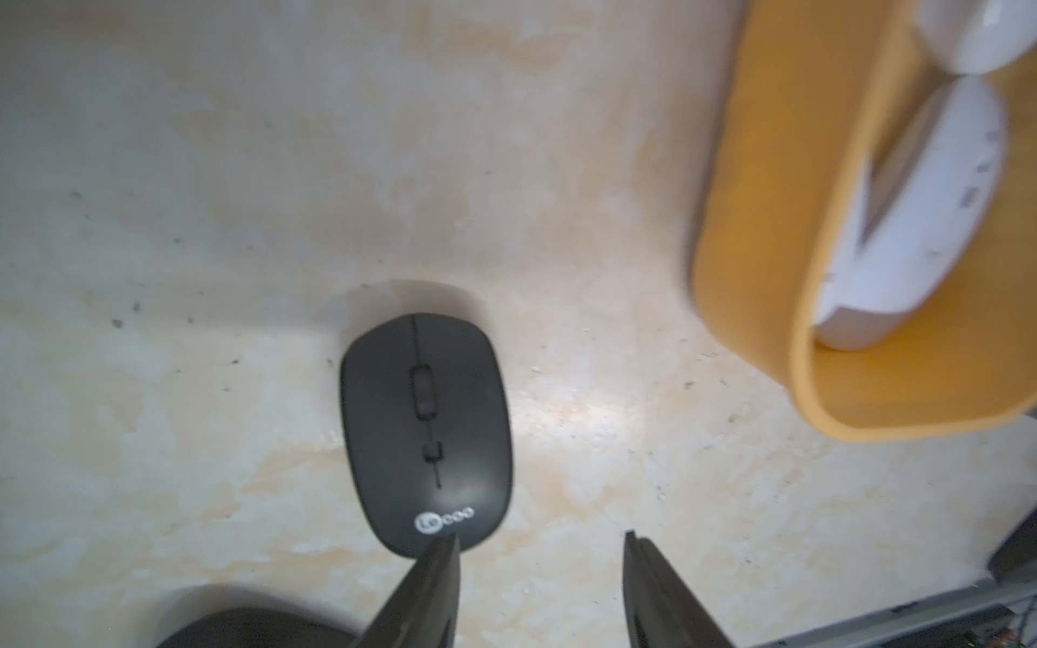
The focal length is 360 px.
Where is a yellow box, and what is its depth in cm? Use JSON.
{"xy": [837, 75], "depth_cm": 8.8}
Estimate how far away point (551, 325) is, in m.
0.147
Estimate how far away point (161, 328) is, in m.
0.112
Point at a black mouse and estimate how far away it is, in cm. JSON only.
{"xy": [426, 426], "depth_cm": 12.5}
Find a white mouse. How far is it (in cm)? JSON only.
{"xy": [937, 176], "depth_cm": 14.0}
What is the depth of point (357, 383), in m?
0.123
